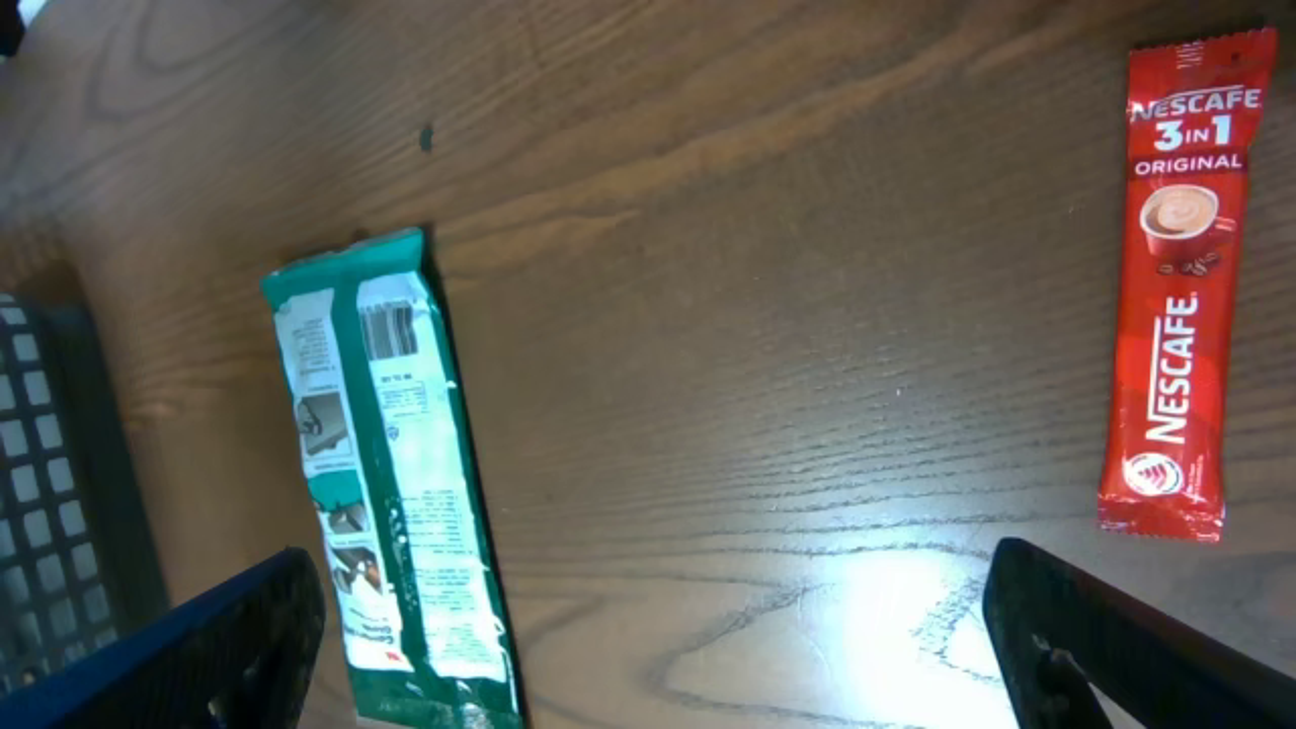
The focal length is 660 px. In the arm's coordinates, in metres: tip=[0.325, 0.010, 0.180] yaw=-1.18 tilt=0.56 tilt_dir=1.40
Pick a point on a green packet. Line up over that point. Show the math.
Green packet: at (367, 355)
Going straight down, the gripper lands at: (872, 390)
Gap right in the picture ~ -0.277 m
Gap up in the picture ~ -0.002 m
Picture right, in the arm's axes = (cos(yaw), sin(yaw)) = (cos(-1.18), sin(-1.18)) = (0.381, -0.925)
Picture up, in the arm's axes = (-sin(yaw), cos(yaw)) = (0.925, 0.381)
Move = gap right * picture right + gap up * picture up = -0.277 * (0.381, -0.925) + (-0.002) * (0.925, 0.381) = (-0.107, 0.255) m
Target = tip + move = (0.325, 0.010) + (-0.107, 0.255) = (0.218, 0.265) m
Distance to move = sqrt((-0.107)**2 + 0.255**2) = 0.277 m
Lined up before moving (within 0.02 m)? 0.277 >= 0.02, so no
